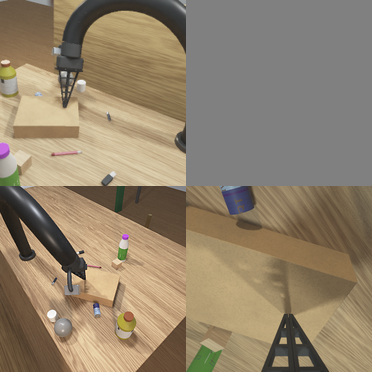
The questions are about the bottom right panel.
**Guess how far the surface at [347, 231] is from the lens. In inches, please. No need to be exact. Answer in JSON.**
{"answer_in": 7}

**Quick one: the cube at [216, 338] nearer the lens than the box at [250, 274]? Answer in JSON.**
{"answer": false}

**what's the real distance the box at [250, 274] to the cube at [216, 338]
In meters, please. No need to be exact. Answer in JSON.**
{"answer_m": 0.21}

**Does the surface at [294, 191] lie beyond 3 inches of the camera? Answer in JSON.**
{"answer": true}

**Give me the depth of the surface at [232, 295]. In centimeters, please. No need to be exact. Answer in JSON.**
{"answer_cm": 18}

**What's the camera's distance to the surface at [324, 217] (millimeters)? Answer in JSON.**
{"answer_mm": 161}

